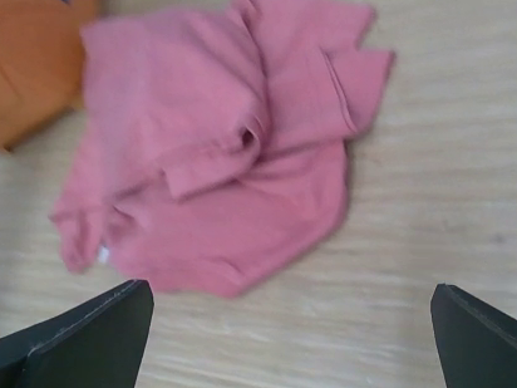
[INFO] the pink t-shirt at (x=213, y=150) left/right from fingers (centimetres): left by 6.1
[INFO] tool tip to the pink t-shirt at (x=213, y=150) along axis (centimetres): 20.9
